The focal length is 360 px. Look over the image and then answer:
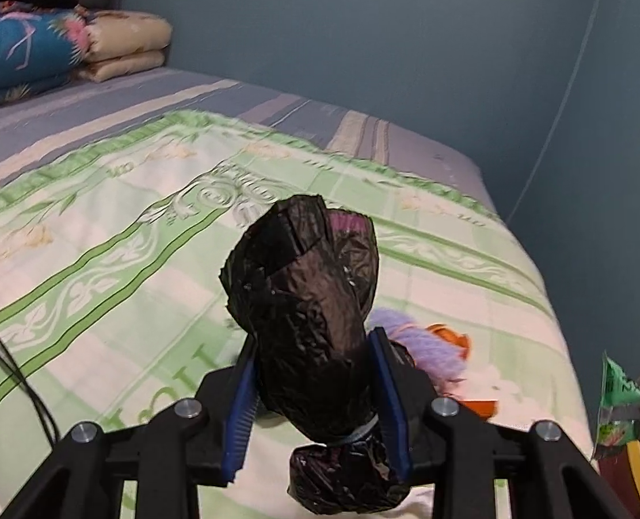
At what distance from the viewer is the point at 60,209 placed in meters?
0.424

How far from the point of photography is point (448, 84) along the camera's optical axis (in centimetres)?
144.0

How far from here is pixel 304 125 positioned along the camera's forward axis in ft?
3.890

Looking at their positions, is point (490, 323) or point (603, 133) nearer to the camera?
point (490, 323)

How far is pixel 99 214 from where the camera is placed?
0.443m

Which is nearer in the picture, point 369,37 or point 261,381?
point 261,381

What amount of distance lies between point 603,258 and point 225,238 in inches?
42.55

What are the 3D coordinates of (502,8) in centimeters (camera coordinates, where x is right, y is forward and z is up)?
(84.9, 116.3, 115.5)

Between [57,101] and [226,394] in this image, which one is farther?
[57,101]

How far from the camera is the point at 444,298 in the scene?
485 mm

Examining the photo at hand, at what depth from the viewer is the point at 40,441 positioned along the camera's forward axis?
7.12 inches

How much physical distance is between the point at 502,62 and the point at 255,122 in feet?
3.907

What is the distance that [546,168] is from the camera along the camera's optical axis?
1402mm

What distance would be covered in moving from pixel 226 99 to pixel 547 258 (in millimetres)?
1430

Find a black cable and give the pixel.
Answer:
[26, 384]

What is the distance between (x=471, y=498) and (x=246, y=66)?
193.6cm

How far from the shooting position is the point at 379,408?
0.312 ft

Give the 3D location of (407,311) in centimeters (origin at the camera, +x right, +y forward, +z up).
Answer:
(11.4, 45.1, -6.8)

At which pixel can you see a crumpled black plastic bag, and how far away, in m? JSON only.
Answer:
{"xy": [309, 323], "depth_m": 0.095}
